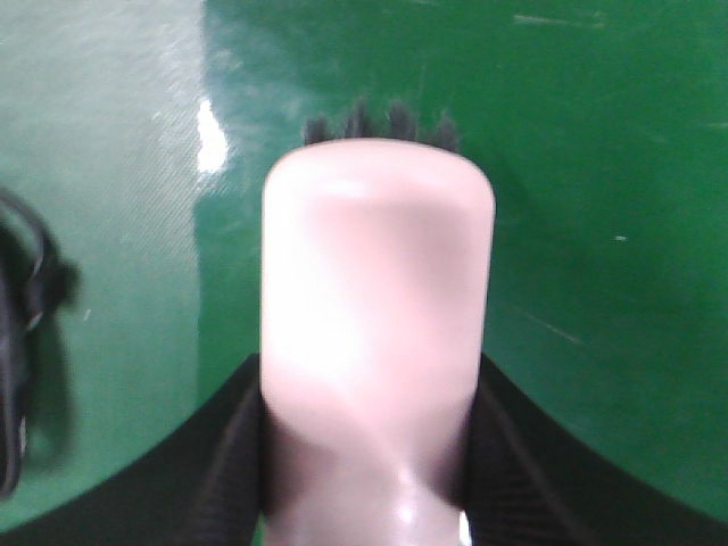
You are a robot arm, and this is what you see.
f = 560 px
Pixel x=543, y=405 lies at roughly 21.1 centimetres from the camera.
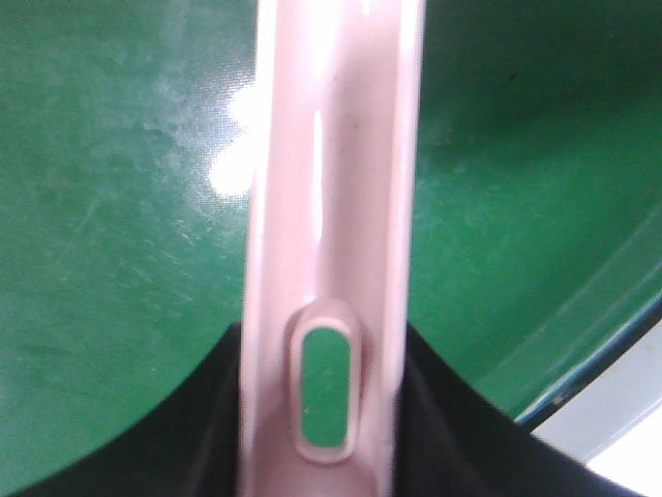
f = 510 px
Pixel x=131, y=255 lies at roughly 24.4 centimetres from the camera.
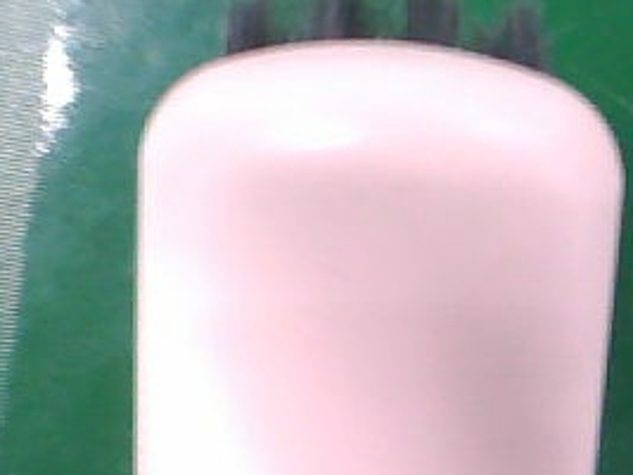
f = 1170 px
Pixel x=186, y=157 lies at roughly 9.9 centimetres from the camera.
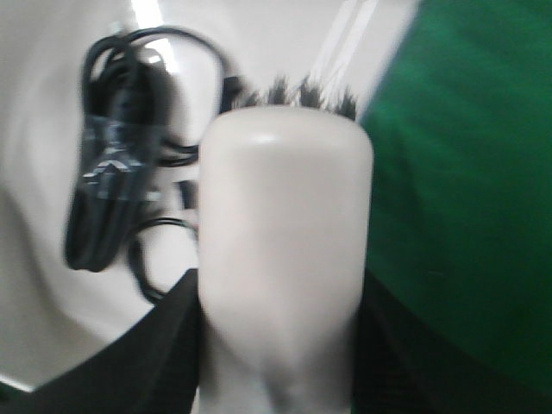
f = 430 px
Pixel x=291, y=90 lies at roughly 20.9 centimetres from the camera.
